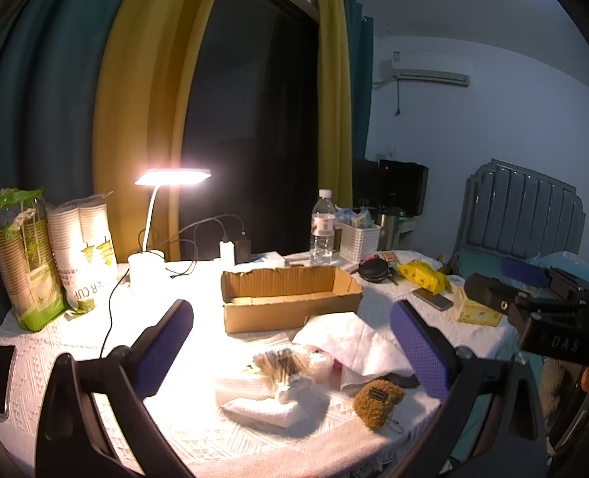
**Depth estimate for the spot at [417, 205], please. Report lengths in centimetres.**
Approximately 182.5cm.

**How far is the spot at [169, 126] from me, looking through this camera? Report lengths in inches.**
Approximately 22.6in.

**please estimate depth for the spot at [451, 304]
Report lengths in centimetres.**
Approximately 47.7cm.

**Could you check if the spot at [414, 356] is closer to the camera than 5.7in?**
Yep.

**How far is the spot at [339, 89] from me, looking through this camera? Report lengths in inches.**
Approximately 42.3in.

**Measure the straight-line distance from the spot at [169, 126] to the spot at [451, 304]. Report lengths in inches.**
Approximately 36.0in.

